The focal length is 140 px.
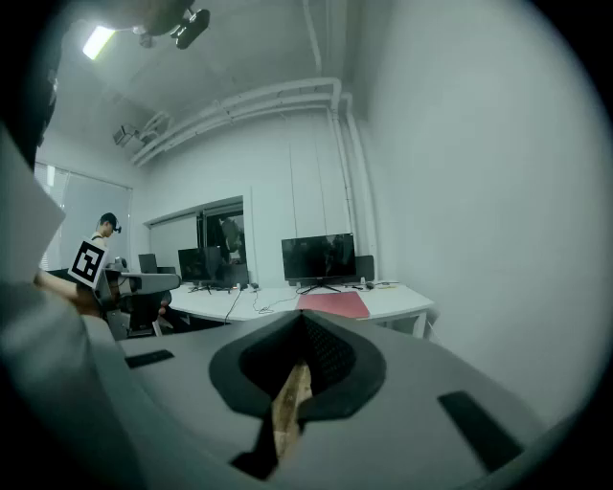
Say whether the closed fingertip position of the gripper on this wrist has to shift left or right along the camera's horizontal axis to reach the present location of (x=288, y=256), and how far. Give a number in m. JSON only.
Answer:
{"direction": "left", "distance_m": 0.132}

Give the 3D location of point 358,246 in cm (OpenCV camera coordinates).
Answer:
(54.0, 5.2, 139.2)

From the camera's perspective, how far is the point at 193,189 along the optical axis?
5.414 ft

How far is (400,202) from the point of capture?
1.174 metres

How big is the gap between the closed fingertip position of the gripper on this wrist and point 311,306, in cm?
88.9

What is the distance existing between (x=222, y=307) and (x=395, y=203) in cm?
177.4

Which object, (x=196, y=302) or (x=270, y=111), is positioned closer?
(x=196, y=302)

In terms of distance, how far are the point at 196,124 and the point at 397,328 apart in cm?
360.4

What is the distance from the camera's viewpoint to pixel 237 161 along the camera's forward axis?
5.213ft

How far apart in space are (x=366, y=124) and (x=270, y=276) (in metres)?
2.158

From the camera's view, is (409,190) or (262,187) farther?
(262,187)

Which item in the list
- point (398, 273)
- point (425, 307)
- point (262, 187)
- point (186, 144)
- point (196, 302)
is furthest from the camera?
point (186, 144)

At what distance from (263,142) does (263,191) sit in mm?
683

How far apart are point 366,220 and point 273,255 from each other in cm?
101.5

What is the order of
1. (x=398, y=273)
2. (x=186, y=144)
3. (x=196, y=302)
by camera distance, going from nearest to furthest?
(x=196, y=302), (x=398, y=273), (x=186, y=144)

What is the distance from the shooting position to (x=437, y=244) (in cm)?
78.0

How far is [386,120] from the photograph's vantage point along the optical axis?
1077 millimetres

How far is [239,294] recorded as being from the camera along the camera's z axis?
49.29 inches

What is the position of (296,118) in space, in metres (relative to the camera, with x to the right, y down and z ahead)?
(-0.104, -1.588, 1.534)

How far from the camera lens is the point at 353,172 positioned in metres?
1.428

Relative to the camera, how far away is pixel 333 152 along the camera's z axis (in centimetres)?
146.9

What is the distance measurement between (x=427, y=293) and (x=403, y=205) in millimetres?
770

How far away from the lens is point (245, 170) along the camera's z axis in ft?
5.153

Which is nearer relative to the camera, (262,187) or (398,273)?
(398,273)

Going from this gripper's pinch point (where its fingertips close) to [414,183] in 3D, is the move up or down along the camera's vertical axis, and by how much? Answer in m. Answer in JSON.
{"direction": "up", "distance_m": 0.513}

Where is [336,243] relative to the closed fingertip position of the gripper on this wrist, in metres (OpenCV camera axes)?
(0.279, -0.033, 1.102)

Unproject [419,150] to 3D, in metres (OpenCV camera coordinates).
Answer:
(0.840, -0.665, 0.794)
